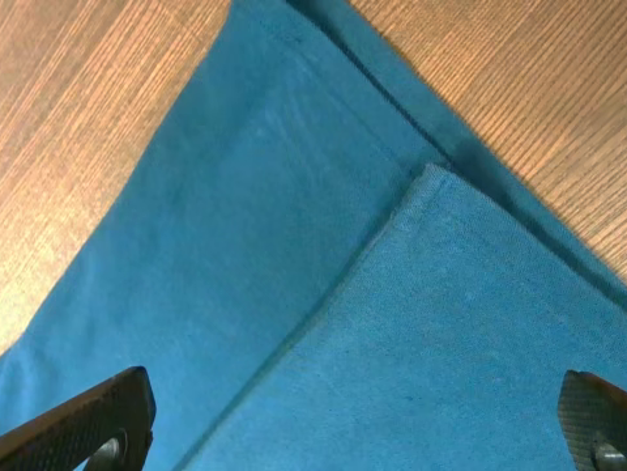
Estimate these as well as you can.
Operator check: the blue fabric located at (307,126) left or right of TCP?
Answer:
Left.
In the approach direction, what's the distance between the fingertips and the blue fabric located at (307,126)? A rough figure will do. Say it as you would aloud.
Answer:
One hundred sixty-six millimetres.
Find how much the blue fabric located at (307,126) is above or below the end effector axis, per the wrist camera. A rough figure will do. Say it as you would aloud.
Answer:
Twenty-eight millimetres up.
